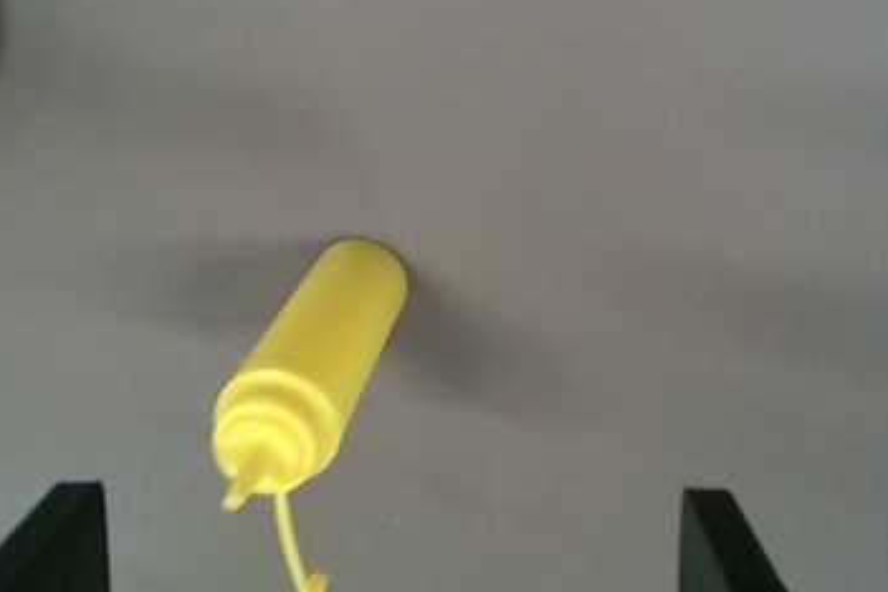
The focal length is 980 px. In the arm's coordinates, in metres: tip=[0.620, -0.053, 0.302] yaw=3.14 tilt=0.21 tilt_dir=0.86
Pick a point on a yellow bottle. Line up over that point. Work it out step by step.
Yellow bottle: pixel (284, 413)
Where the gripper would land: (525, 105)
Error right in the image ~ -0.075 m
Error up in the image ~ -0.080 m
Image right, in the arm's axes = (cos(yaw), sin(yaw)) = (cos(3.14), sin(3.14)) = (-1.000, 0.002)
Image up, in the arm's axes = (-sin(yaw), cos(yaw)) = (-0.002, -1.000)
Move = error right * image right + error up * image up = -0.075 * (-1.000, 0.002) + (-0.080) * (-0.002, -1.000) = (0.075, 0.080) m
Goal = tip + move = (0.620, -0.053) + (0.075, 0.080) = (0.695, 0.027) m
Distance to move = sqrt(0.075**2 + 0.080**2) = 0.110 m
Lined up before moving (within 0.02 m)? 0.110 >= 0.02, so no
